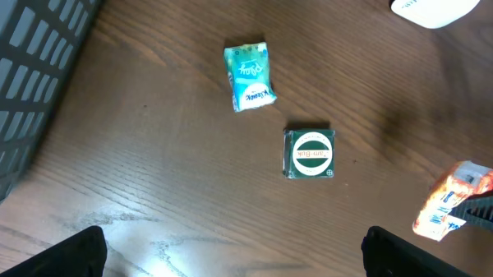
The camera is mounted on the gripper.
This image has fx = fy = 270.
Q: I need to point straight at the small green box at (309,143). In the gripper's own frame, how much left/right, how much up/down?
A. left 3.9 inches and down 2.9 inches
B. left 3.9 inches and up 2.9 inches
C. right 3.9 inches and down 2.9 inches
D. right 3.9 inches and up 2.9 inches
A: C
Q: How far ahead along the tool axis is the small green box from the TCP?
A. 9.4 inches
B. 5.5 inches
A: A
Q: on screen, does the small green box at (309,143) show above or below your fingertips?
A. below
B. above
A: B
